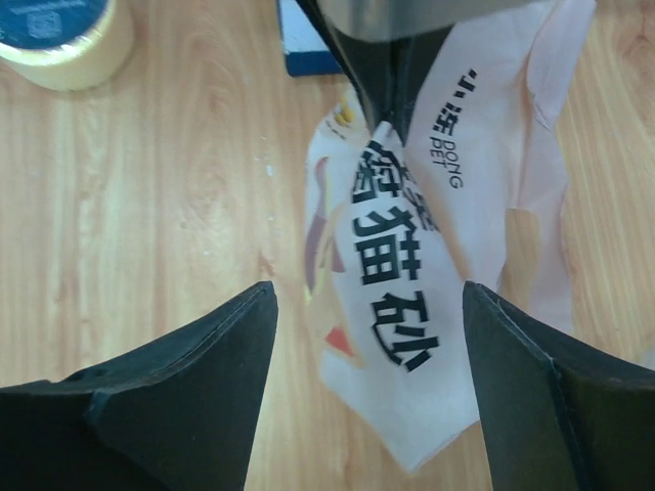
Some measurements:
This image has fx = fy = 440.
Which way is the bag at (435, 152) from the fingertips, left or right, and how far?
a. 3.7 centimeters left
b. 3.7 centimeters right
b. 3.7 centimeters right
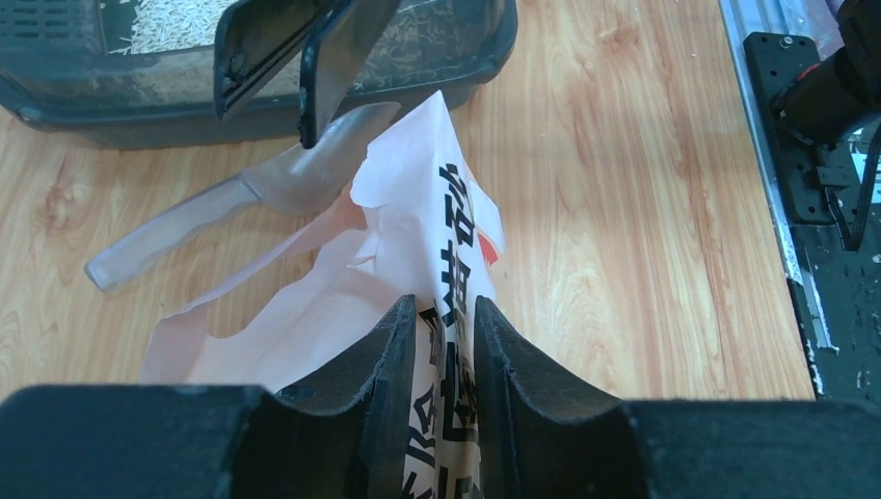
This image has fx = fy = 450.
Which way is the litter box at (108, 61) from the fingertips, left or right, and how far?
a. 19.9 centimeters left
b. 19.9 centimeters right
a. 19.9 centimeters left
